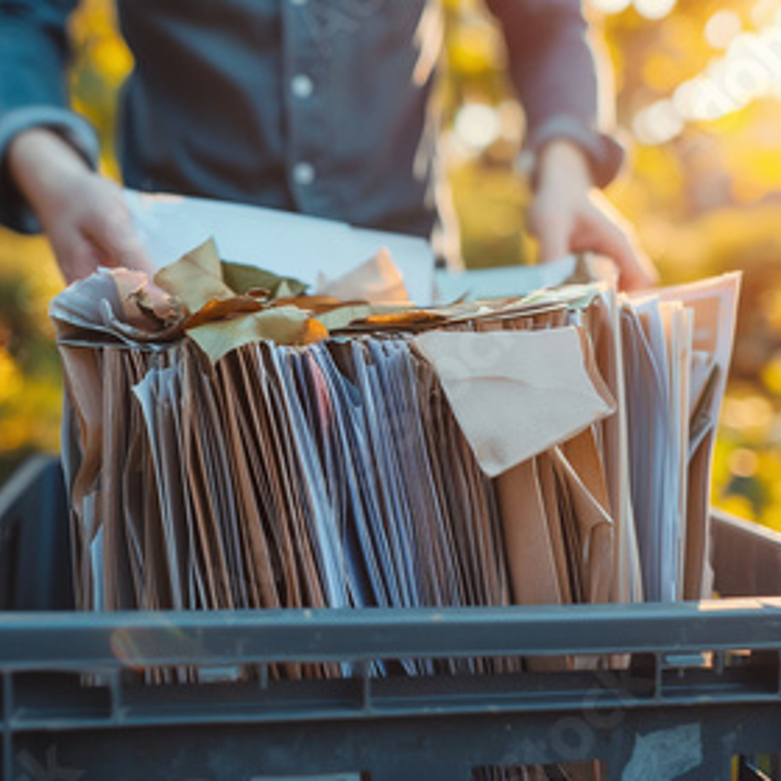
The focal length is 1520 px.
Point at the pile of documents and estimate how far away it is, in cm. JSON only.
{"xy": [386, 444], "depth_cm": 64.2}
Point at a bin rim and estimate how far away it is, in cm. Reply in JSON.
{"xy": [386, 626], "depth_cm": 58.1}
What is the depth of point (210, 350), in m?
0.608
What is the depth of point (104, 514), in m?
0.639
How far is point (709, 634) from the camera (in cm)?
59.8
